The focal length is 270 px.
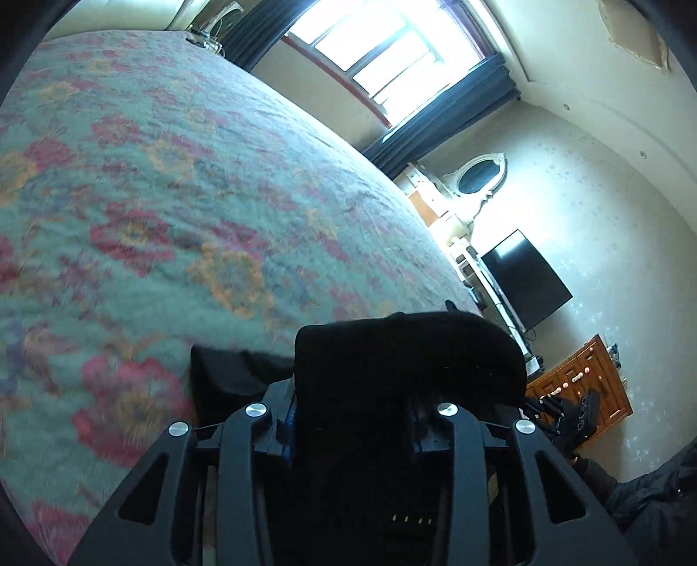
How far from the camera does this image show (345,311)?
0.318m

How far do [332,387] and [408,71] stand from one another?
138.30 inches

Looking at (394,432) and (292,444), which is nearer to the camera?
(292,444)

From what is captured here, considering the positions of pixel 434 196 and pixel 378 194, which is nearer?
pixel 378 194

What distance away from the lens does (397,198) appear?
136.6cm

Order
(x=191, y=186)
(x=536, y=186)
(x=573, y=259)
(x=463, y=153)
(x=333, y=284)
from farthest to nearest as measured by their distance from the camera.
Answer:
(x=463, y=153) → (x=536, y=186) → (x=573, y=259) → (x=333, y=284) → (x=191, y=186)

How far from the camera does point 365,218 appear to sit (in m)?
0.646

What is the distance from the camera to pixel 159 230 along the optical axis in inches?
6.98

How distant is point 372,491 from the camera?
0.275 ft

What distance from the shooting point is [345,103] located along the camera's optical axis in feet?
8.242

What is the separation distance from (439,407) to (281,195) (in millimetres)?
382

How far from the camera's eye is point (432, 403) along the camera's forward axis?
0.292 feet

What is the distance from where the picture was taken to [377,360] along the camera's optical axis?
9.8 centimetres

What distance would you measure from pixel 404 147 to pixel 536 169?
1592 millimetres

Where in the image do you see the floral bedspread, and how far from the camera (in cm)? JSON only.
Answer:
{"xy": [174, 196], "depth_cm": 21.1}

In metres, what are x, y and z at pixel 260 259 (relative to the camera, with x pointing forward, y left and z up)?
(0.259, 0.091, 0.030)

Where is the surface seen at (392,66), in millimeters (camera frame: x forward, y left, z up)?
(2279, -496, 2598)

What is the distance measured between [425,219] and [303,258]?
2489 millimetres
